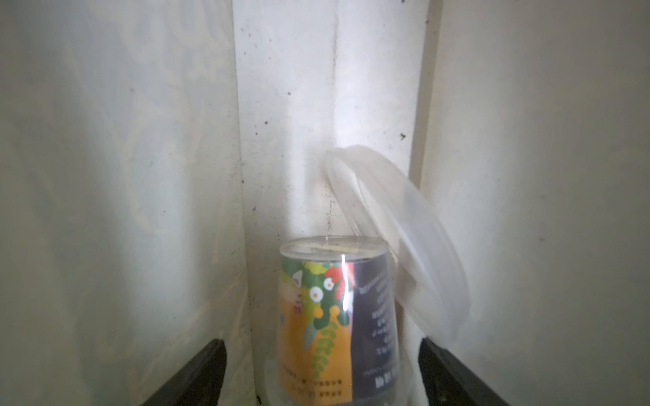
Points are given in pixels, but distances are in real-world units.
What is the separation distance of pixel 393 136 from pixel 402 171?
0.018 meters

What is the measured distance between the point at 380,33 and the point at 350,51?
0.016 m

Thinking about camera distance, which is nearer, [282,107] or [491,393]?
[491,393]

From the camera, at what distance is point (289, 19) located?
11.6 cm

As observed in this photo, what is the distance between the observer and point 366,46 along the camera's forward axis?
116mm

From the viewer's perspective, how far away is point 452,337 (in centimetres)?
11.7

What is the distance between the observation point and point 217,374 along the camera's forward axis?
8.5 centimetres

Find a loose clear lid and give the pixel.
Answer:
[397,245]

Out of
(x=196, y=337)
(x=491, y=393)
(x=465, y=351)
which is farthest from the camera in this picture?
(x=465, y=351)

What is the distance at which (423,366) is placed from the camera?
89mm

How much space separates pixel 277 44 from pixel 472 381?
151mm

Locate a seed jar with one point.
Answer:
[334, 316]

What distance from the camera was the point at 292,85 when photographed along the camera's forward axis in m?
0.122

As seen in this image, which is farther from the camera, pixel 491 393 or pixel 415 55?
pixel 415 55

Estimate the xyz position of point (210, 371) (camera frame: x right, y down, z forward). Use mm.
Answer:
(-39, 54, 79)

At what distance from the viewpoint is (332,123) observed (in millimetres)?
126

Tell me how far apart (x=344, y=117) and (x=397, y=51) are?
0.038m

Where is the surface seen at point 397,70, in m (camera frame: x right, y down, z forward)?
(0.038, -0.063, 0.114)

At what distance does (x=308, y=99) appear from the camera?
0.123 metres
